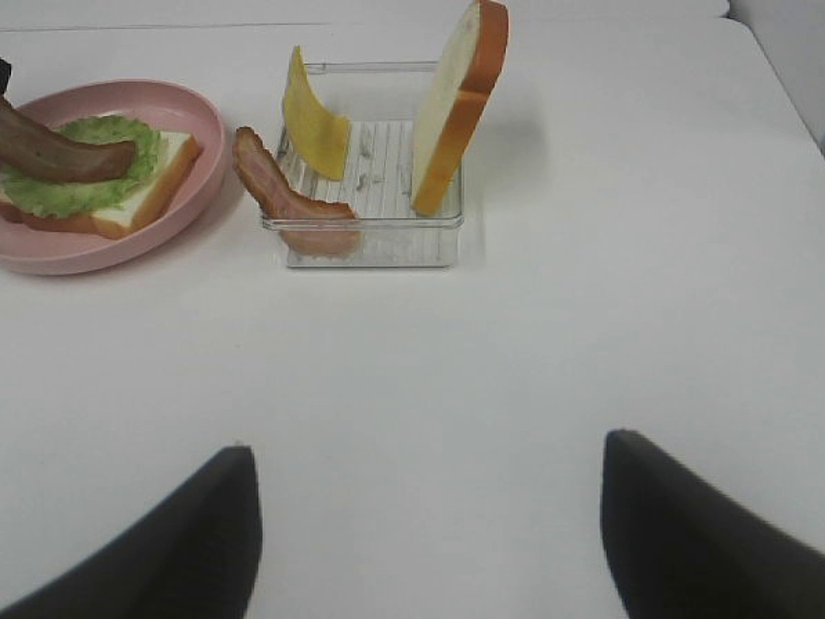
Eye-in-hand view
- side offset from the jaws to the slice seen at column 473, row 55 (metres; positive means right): 0.037
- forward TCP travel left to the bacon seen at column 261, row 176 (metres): 0.341
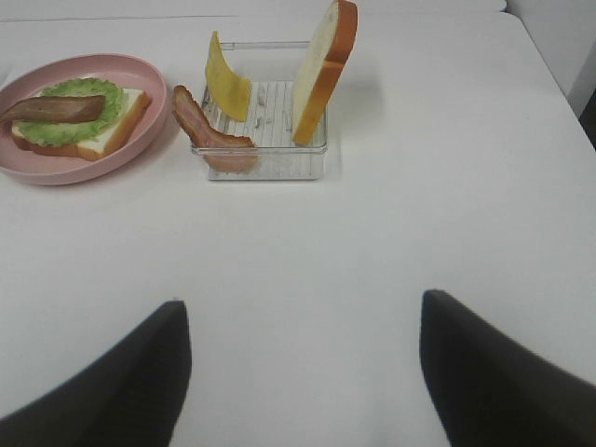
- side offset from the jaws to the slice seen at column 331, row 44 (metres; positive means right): 0.035
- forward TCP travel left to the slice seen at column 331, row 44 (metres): 0.323
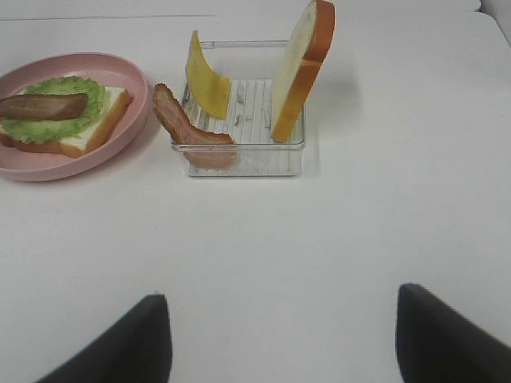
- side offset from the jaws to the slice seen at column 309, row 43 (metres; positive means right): 0.035
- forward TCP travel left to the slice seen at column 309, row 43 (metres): 0.322
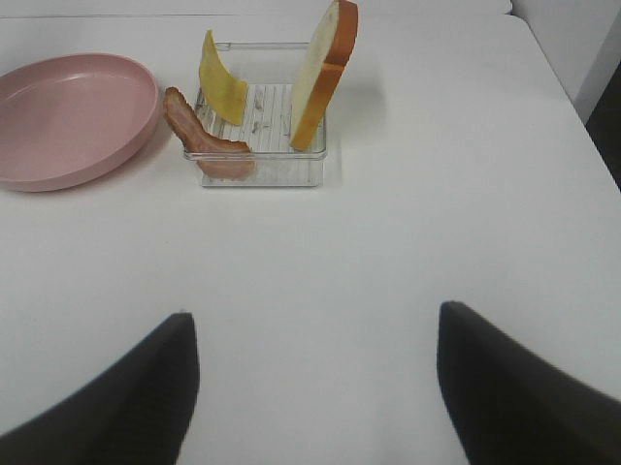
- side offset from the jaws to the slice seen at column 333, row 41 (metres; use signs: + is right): 0.025
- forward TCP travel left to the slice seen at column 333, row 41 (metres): 0.323
